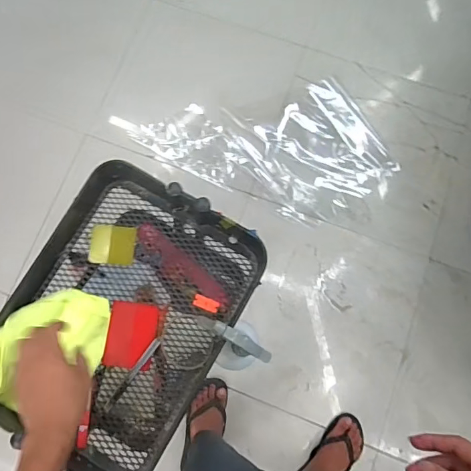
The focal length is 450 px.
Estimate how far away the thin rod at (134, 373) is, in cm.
70.2
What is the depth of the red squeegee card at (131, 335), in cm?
71.7
